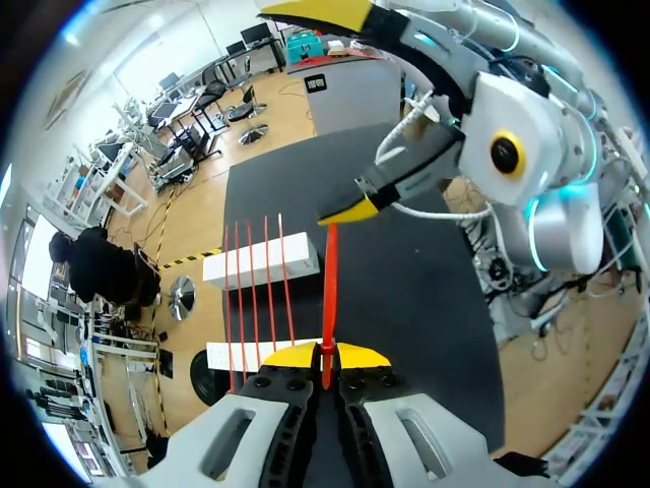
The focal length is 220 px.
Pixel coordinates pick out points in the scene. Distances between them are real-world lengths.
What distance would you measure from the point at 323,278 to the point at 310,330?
134 mm

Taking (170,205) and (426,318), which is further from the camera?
(170,205)

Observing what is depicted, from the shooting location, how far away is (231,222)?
653 mm

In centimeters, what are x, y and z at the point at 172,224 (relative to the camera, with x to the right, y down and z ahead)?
(-169.3, -29.3, 184.5)

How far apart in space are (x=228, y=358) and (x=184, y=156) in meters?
2.542

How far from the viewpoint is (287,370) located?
7.3 cm

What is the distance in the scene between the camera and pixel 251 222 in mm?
638

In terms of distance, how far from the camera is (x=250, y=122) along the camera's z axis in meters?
2.313

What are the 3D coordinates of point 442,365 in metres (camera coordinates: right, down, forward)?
(0.261, 0.265, 0.401)

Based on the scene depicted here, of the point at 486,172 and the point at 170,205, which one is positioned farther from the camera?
the point at 170,205

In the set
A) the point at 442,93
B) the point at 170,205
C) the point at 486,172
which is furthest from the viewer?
the point at 170,205

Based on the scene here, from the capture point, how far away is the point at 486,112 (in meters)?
0.081

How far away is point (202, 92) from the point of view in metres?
1.600

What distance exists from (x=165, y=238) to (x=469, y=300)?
2.504 metres

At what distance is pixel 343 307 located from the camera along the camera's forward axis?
1.635 ft

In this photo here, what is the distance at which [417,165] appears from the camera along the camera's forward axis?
0.452 feet

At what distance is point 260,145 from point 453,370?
2419 millimetres

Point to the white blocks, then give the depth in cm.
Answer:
(259, 266), 45.0 cm
